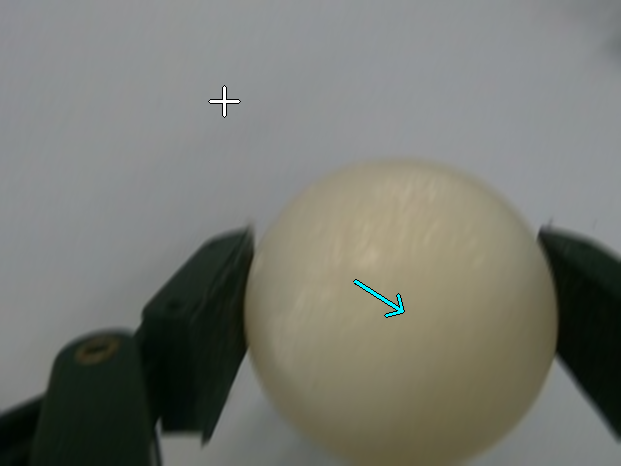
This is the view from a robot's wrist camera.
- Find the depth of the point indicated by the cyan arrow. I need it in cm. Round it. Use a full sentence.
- The range from the camera to the point indicated by the cyan arrow is 7 centimeters.
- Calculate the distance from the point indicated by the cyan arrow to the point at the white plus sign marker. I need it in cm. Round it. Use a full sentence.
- The direct distance between the point indicated by the cyan arrow and the point at the white plus sign marker works out to 18 centimeters.
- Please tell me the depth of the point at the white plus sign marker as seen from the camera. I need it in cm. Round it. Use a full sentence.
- The distance from the camera to the point at the white plus sign marker is 22 centimeters.
